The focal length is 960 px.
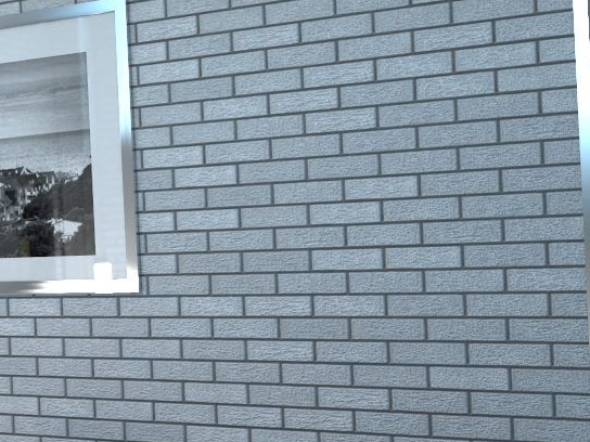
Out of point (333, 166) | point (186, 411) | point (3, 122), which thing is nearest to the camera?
point (333, 166)

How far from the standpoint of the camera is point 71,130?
333 centimetres

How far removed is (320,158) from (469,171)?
459mm

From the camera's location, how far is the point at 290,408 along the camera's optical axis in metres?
3.08

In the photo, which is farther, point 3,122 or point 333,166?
point 3,122

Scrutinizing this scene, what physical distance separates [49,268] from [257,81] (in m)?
1.01

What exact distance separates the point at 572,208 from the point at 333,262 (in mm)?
718

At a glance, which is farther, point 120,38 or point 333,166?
point 120,38

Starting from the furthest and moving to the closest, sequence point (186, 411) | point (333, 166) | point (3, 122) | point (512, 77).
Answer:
point (3, 122) → point (186, 411) → point (333, 166) → point (512, 77)

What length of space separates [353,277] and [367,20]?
2.60 feet

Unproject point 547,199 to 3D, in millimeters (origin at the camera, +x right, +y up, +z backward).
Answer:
(711, 60, -2802)

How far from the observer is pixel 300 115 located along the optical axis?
3.05 metres

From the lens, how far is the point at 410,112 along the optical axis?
2.93 meters

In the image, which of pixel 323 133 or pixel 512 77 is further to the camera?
pixel 323 133

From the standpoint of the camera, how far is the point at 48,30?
3.35m

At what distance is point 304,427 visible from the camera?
307cm

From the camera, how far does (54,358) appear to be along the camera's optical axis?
3.39 meters

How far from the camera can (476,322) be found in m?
2.87

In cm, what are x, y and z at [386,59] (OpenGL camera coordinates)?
(28, 49, -295)

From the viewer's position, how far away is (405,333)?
2948 millimetres

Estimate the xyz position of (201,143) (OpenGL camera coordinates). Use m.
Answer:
(-0.31, 0.26, -3.17)

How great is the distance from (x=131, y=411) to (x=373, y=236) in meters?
1.05

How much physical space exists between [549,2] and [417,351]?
108 centimetres
